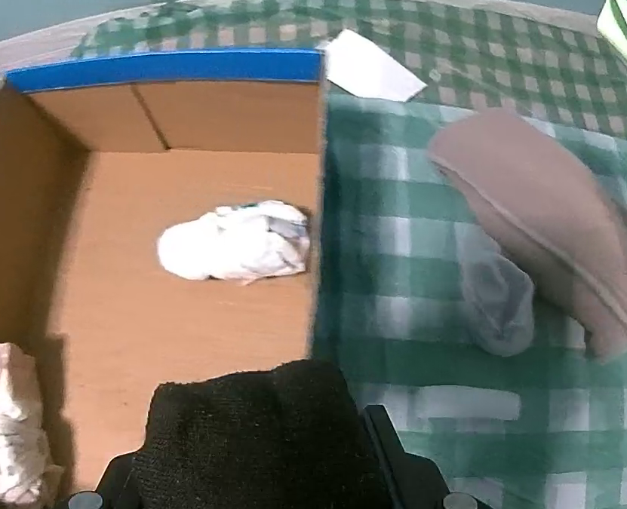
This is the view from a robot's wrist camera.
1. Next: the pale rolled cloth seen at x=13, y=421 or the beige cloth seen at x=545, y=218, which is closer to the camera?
The pale rolled cloth
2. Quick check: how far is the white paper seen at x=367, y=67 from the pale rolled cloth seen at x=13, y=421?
0.741 m
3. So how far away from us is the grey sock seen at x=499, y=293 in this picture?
0.261 m
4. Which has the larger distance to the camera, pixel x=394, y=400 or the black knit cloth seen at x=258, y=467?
Pixel x=394, y=400
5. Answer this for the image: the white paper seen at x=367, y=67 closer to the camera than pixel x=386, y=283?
No
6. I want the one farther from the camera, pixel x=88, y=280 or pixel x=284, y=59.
Pixel x=88, y=280
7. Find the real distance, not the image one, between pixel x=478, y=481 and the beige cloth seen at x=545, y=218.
0.177 m
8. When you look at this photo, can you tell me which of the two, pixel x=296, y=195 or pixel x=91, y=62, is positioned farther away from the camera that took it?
Pixel x=296, y=195
